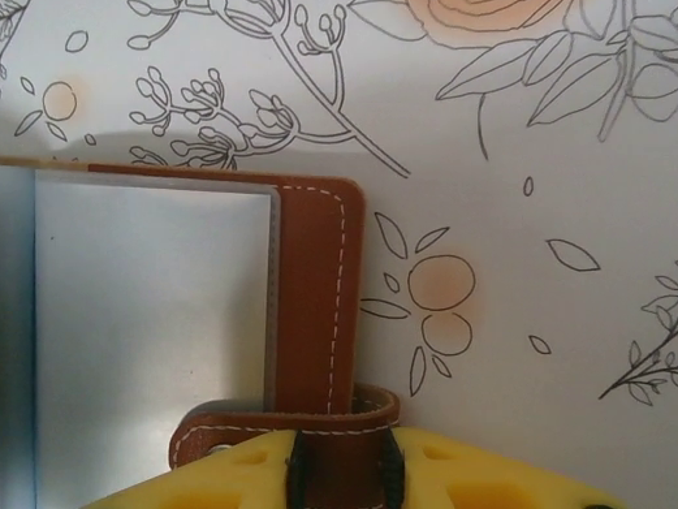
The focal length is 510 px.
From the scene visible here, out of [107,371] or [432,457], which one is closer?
[432,457]

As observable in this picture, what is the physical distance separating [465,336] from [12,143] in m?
0.11

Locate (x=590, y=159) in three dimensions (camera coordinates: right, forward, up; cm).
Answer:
(4.5, 9.0, 1.7)

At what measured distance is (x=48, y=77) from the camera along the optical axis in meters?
0.12

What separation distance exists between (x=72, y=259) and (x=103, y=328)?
0.050 feet

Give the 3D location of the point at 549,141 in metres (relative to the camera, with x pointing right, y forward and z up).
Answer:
(0.038, 0.092, 0.020)

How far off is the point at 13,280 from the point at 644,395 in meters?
0.13

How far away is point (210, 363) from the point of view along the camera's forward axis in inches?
3.92

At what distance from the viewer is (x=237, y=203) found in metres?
0.10

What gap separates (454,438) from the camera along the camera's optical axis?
0.10 meters

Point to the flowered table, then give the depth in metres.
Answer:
[570, 142], 0.091 metres

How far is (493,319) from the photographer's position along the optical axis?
0.316 ft

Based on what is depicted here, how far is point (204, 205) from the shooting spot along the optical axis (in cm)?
9.6

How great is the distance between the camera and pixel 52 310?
105mm

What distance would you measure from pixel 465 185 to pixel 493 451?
0.05m

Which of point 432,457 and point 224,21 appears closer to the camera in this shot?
point 432,457

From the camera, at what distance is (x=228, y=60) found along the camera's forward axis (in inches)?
4.12
